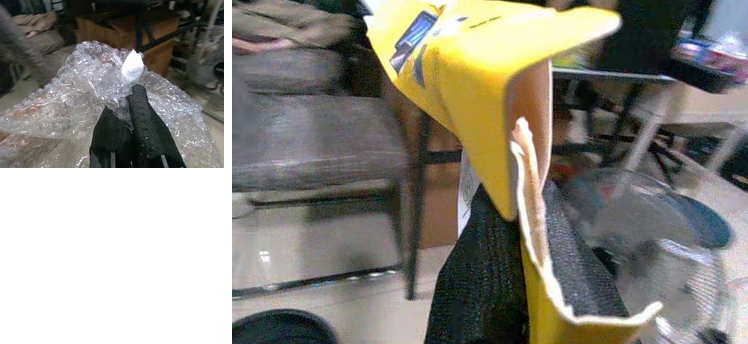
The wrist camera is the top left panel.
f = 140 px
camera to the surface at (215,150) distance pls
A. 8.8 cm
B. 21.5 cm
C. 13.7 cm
A
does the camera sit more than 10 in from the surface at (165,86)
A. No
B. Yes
A
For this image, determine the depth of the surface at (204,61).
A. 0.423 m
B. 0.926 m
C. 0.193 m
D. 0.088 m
B
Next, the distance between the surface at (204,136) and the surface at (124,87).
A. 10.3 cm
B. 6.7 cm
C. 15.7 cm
B
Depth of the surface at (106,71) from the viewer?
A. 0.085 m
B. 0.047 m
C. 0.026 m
A
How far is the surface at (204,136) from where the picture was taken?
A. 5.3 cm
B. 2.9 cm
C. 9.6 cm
C
